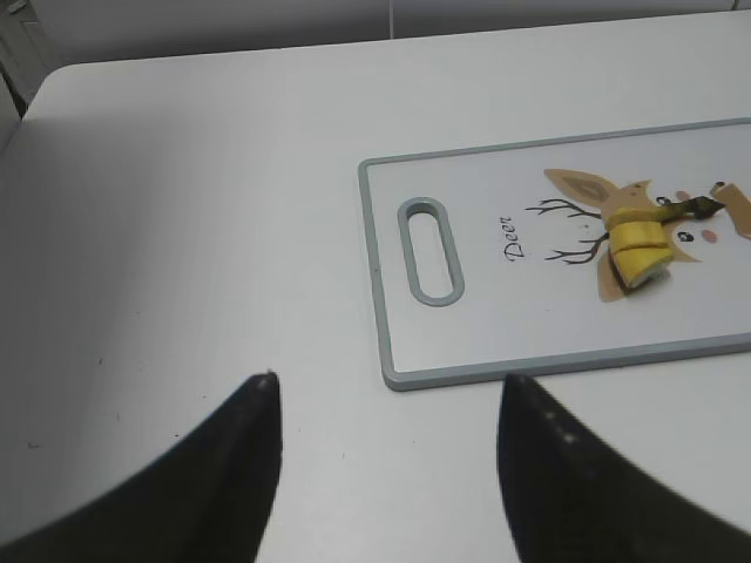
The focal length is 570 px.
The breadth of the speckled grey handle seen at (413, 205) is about 39 mm.
